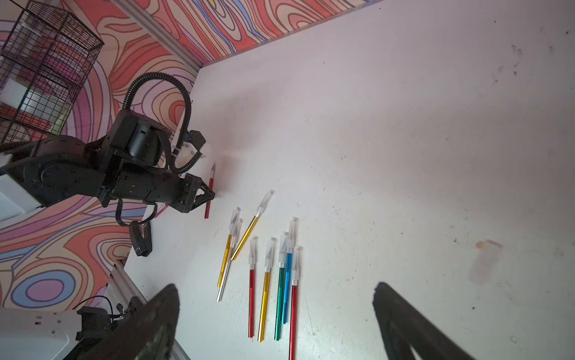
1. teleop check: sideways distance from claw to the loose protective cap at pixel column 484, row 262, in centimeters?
Right 21.3 centimeters
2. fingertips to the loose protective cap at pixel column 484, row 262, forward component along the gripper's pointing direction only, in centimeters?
~9.0 centimeters
